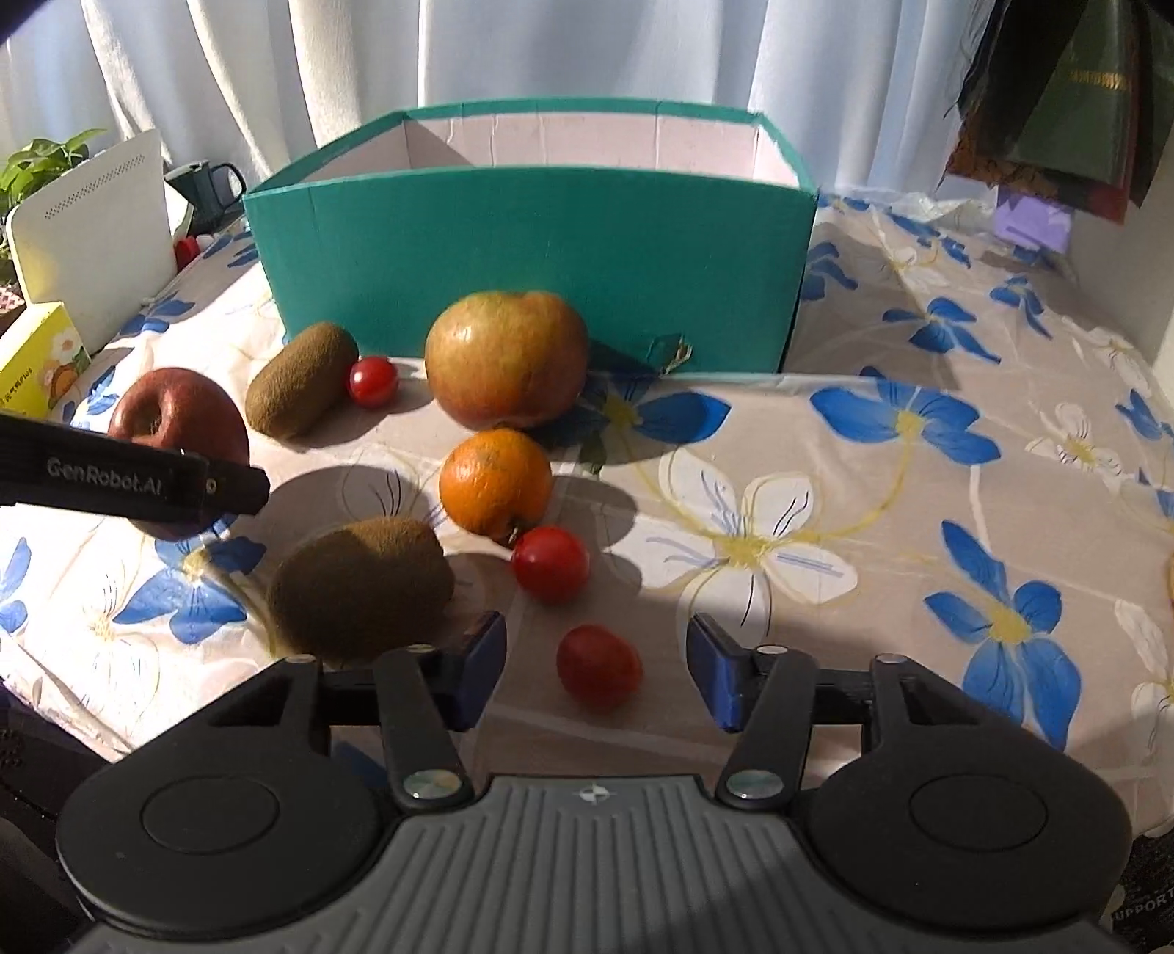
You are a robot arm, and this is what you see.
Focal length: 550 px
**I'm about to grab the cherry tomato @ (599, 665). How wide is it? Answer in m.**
~0.029 m.

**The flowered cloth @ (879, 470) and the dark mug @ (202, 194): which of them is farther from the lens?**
The dark mug.

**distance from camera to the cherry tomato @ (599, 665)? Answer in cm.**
~15.7 cm.

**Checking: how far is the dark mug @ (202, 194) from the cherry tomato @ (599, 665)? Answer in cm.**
~70.4 cm.

